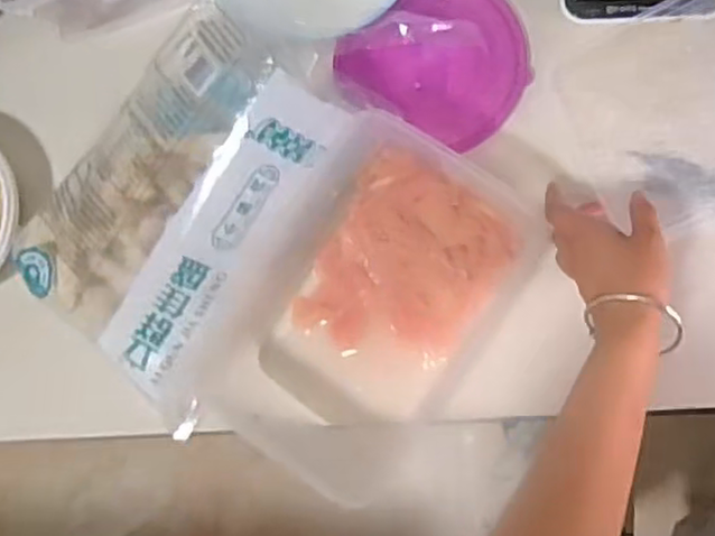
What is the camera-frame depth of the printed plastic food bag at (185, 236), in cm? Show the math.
Opposite edges: (289, 70), (90, 340)
Physical size across the view: about 26.0 cm
Apparent size = sqrt((289 - 90)^2 + (340 - 70)^2) = 335 px
Focal length: about 760 px
Depth = focal length * physical size / apparent size = 760 * 26.0 / 335 = 59.0 cm
